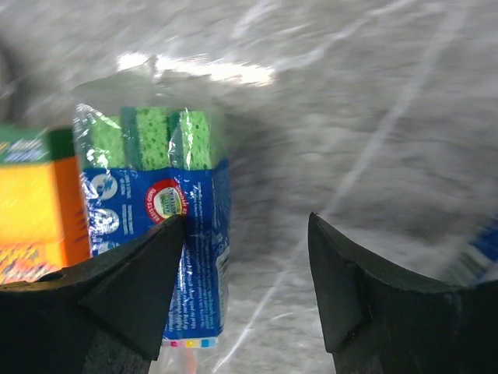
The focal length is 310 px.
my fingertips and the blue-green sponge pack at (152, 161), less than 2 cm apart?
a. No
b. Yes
a.
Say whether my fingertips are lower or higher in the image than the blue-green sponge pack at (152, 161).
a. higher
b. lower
b.
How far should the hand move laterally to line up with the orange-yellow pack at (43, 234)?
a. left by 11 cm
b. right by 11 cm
a.
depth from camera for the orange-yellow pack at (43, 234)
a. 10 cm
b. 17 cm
b.
